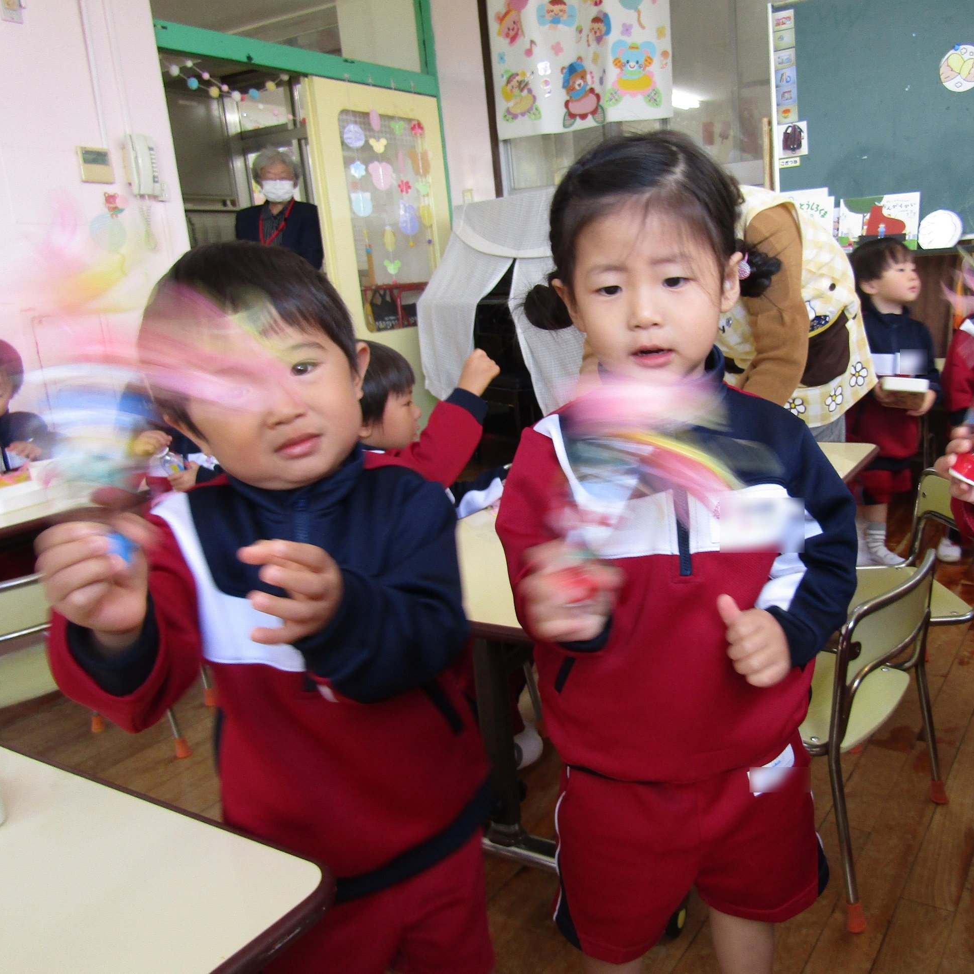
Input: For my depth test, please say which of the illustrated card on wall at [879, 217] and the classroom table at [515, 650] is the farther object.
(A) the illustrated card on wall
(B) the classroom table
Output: A
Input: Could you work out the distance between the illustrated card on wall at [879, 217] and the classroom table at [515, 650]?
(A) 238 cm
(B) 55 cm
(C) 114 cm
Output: A
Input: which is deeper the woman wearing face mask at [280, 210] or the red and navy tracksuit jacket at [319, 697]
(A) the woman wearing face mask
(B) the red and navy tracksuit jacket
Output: A
